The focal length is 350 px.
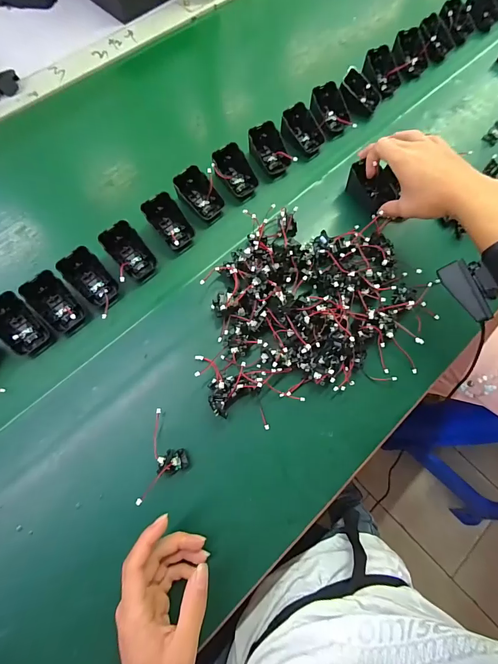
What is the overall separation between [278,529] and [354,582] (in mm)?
120

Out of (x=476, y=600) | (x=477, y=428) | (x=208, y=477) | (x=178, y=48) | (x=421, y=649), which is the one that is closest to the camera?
(x=421, y=649)

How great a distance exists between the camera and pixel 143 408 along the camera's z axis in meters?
0.400

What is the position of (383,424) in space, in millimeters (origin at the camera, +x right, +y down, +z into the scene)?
(158, 108, 410)

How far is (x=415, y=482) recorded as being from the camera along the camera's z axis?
1.099 m

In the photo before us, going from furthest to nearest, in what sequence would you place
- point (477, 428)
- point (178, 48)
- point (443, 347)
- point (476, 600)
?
point (476, 600)
point (477, 428)
point (178, 48)
point (443, 347)

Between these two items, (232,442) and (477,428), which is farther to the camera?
(477,428)

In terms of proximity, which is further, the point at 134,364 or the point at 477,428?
the point at 477,428

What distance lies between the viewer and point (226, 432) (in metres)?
0.399

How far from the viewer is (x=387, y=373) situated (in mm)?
425

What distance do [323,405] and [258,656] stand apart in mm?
272

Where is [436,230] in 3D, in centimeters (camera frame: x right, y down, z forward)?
(26.5, -14.3, 49.5)

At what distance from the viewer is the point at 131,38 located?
0.595 metres

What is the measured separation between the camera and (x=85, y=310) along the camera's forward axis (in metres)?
0.430

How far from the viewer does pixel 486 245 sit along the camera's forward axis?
0.344 meters

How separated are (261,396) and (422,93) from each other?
0.578 m

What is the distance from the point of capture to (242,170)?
0.497 m

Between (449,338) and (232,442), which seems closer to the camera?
(232,442)

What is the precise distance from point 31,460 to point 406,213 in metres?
0.514

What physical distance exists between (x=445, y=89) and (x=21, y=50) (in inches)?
27.61

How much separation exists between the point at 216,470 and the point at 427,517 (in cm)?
100.5

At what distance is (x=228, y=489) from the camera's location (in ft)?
1.268

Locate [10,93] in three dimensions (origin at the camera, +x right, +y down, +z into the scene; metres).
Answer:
(-0.365, -0.365, 0.536)
